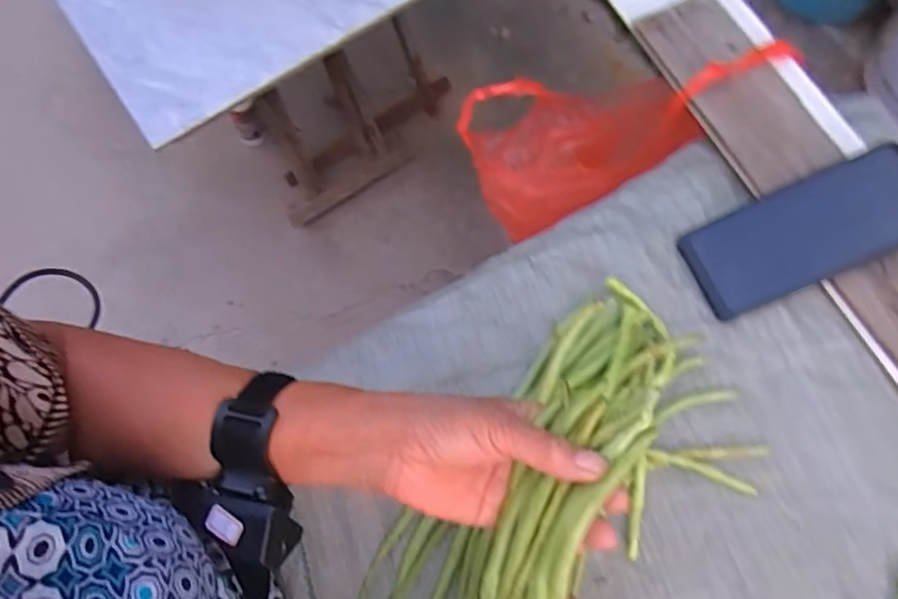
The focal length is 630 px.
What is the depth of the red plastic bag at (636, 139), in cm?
67.0
